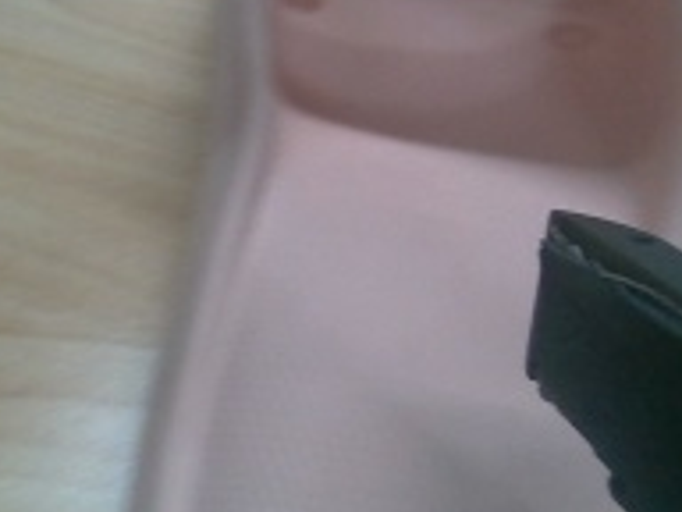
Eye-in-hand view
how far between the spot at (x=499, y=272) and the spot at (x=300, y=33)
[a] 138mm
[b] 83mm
b

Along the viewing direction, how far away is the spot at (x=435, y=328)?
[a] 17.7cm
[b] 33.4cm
a

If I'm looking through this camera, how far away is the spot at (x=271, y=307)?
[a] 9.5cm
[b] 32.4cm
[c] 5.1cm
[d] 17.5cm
d

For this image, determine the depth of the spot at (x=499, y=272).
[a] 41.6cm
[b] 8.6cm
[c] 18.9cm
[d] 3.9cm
c

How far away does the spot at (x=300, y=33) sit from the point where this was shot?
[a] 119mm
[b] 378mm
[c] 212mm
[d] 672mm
c

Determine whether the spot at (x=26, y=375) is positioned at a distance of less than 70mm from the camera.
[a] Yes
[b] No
b

